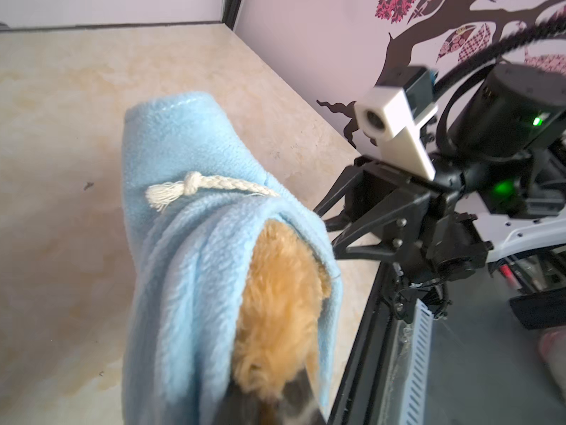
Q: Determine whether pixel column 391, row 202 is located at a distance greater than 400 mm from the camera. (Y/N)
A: N.
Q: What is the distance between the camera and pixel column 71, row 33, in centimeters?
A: 38.8
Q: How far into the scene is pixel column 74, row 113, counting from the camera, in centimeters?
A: 32.3
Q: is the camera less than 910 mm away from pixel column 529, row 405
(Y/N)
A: Y.
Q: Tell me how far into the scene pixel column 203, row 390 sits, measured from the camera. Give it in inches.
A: 2.6
